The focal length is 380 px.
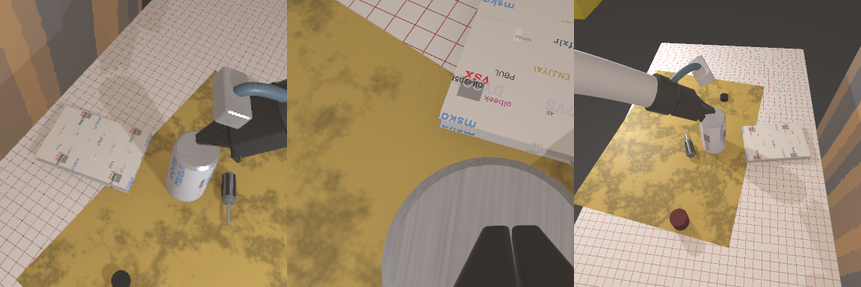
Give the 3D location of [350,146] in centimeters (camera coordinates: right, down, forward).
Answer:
(-5.2, 0.2, 25.9)

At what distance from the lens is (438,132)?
25.8cm

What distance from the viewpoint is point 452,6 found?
296 mm

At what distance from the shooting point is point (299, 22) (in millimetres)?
298

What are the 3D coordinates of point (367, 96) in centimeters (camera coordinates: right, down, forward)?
(-4.4, -3.2, 27.2)

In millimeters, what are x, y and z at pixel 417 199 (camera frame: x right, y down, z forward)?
(-4, 17, 118)

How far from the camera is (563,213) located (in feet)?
0.37

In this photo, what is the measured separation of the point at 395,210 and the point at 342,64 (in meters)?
0.12

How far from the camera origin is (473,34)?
26.8 centimetres

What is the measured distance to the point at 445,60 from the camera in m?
0.28

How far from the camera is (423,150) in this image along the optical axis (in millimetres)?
254

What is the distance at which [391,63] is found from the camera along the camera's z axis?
28.0 cm

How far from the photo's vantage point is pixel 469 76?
0.839 ft

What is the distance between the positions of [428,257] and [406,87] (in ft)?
0.58
